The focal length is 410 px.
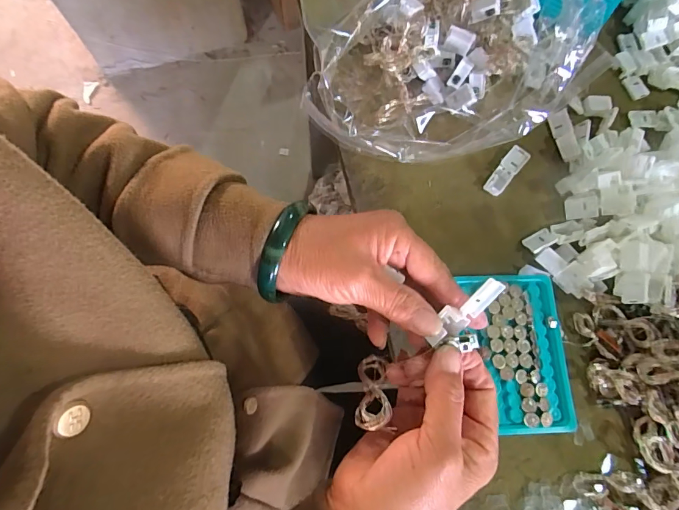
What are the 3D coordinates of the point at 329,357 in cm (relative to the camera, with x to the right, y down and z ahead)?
(-1.5, 15.5, 62.2)

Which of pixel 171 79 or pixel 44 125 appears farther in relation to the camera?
pixel 171 79

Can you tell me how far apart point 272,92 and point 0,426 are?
1.191 m

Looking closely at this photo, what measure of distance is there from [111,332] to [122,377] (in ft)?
0.075

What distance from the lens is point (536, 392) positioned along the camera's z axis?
0.336 metres

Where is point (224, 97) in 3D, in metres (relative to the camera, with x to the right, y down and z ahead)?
(-0.350, -0.478, 1.247)

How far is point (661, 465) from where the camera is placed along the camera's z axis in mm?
325

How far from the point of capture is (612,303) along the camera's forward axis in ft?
1.205

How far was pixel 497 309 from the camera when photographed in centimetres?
35.2

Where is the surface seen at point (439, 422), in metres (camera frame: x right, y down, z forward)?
(0.054, 0.090, 0.220)

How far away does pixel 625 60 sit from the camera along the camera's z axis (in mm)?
444

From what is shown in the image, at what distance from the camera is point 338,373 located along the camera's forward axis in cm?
61.8

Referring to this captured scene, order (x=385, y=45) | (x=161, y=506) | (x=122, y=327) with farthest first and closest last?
(x=385, y=45) → (x=122, y=327) → (x=161, y=506)

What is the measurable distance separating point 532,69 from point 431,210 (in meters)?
0.204

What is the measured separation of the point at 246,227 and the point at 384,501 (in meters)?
0.168

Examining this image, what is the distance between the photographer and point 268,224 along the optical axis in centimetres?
24.3

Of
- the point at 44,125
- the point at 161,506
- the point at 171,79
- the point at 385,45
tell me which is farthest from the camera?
the point at 171,79

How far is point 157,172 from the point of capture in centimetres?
26.7

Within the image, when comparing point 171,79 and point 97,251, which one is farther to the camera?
point 171,79

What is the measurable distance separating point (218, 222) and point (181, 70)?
118.0 centimetres

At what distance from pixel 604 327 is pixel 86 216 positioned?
406mm

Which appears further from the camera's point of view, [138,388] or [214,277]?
[214,277]

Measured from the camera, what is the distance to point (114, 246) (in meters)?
0.204
